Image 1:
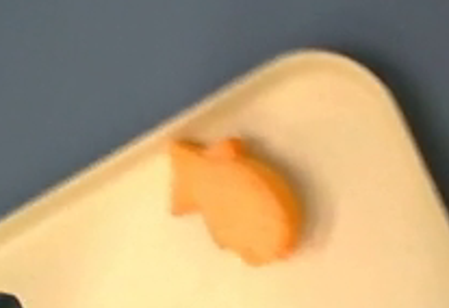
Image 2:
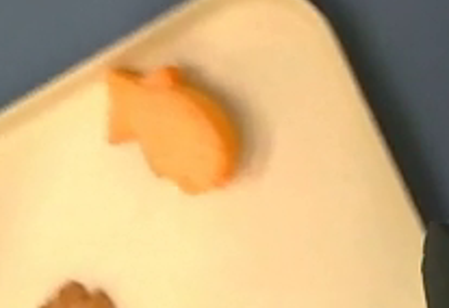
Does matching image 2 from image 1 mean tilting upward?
No
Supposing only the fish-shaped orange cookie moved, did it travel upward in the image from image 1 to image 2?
Yes
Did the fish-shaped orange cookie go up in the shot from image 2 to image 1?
No
